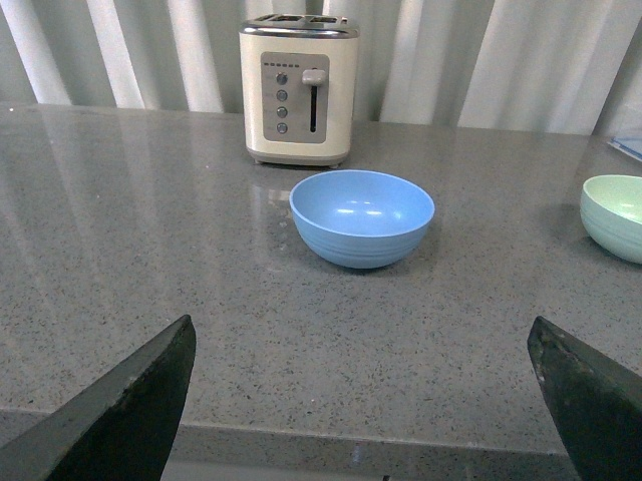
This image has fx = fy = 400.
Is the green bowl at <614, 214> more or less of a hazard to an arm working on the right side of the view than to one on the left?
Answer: More
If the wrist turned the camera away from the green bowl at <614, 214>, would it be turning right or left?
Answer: Left
